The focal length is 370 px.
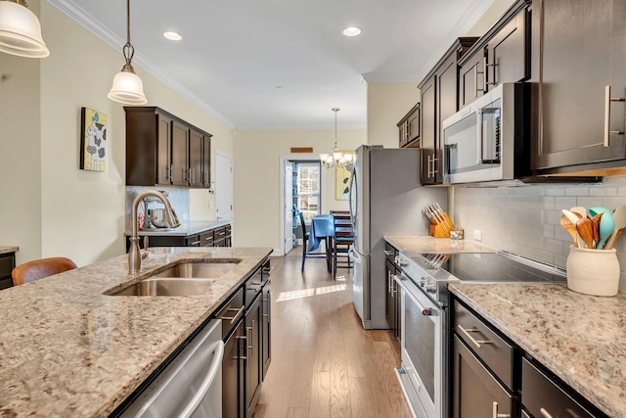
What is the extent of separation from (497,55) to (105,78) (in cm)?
327

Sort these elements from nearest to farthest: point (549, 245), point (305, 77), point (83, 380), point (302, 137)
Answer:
point (83, 380) → point (549, 245) → point (305, 77) → point (302, 137)

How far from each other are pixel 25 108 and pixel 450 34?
3.59m

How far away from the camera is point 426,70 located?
4.34m

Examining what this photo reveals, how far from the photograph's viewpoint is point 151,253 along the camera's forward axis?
95.6 inches

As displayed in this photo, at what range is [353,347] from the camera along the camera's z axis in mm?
3059

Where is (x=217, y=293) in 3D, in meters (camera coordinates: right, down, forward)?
(-0.36, 0.32, 1.38)

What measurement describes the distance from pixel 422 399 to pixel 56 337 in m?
1.74

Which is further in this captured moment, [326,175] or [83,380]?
[326,175]

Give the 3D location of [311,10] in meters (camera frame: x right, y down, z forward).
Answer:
(-0.01, -1.62, 2.99)

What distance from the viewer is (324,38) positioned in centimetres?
353

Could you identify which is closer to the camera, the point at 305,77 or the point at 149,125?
the point at 149,125

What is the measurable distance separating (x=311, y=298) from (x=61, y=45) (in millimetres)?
3474

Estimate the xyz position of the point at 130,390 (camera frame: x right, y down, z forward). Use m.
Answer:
(-0.36, 0.36, 0.72)

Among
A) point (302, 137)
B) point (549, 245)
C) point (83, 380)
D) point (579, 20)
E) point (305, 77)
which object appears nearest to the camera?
point (83, 380)

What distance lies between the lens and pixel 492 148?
1.72 metres

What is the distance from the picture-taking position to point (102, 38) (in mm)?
3318

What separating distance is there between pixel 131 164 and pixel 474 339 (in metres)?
3.58

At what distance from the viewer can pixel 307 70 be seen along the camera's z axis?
4422 mm

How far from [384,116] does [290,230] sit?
4.24m

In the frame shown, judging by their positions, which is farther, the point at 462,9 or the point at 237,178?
the point at 237,178

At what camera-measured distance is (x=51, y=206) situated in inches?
109

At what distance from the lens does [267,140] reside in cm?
762
